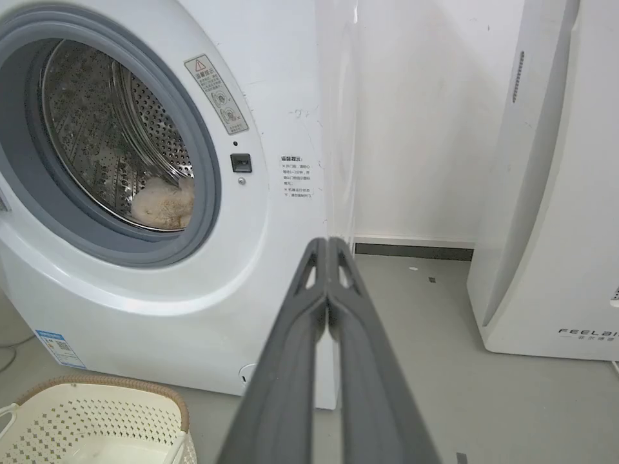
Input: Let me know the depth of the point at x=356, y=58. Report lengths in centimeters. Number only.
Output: 67.1
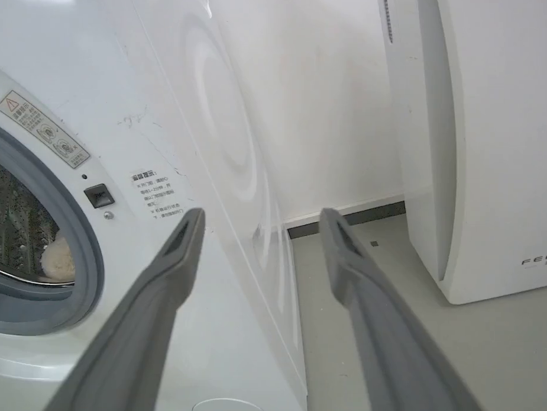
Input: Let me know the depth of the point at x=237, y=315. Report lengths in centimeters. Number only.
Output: 33.4
